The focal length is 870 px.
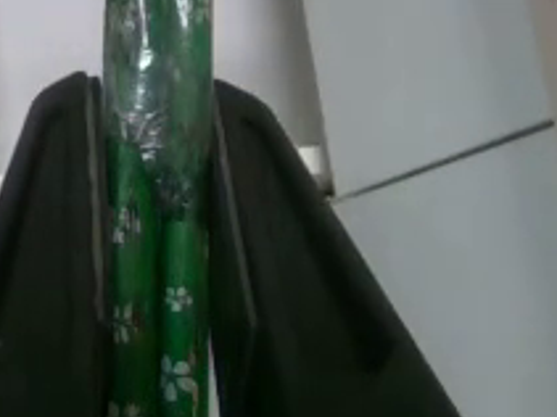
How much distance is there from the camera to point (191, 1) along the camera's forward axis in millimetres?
110

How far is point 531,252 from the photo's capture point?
0.346 meters

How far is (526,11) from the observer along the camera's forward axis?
326mm

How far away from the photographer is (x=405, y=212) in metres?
0.438

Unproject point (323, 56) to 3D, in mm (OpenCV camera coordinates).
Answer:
(24, -87, 506)

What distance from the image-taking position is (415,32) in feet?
1.333

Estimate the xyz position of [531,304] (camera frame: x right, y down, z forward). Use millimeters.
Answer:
(90, 34, 352)

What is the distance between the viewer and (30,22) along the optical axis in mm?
651

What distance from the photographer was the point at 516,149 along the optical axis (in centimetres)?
34.3

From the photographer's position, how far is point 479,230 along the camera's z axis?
0.380 m

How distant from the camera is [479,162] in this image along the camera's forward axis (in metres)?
0.371
